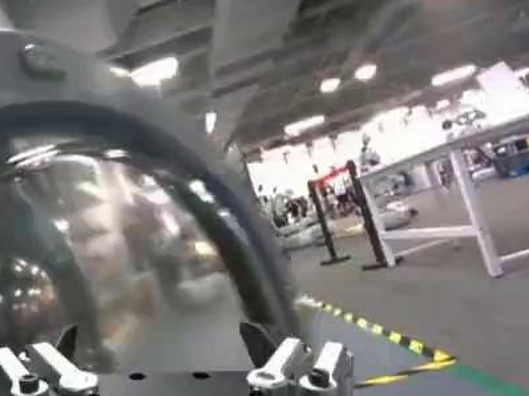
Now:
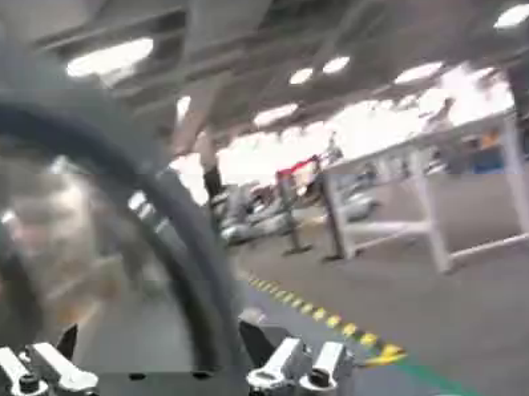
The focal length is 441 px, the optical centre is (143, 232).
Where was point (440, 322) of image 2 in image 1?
[493, 327]
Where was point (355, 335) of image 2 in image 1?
[402, 342]
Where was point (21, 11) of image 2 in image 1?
[52, 38]
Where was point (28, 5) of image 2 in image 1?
[58, 32]
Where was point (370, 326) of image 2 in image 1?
[416, 333]
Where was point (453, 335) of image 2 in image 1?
[509, 340]
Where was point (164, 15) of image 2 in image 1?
[189, 33]
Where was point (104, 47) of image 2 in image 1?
[131, 67]
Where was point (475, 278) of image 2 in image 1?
[528, 281]
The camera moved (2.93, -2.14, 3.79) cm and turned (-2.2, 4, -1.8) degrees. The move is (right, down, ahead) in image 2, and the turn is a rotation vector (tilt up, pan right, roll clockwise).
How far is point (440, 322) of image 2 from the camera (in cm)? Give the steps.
Match in image 1: (493, 327)
Lens distortion: small
Corrected for the turn = (493, 327) rotated by (2.2, -4, 1.8) degrees = (440, 315)
Parallax in y = 315 - 322 = -7 px, too small to triangulate
Depth by eye ≈ 173.1 cm
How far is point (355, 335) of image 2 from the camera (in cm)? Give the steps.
Match in image 1: (402, 342)
Lens distortion: small
Corrected for the turn = (402, 342) rotated by (2.2, -4, 1.8) degrees = (357, 328)
Parallax in y = 328 - 335 = -7 px, too small to triangulate
Depth by eye ≈ 186.4 cm
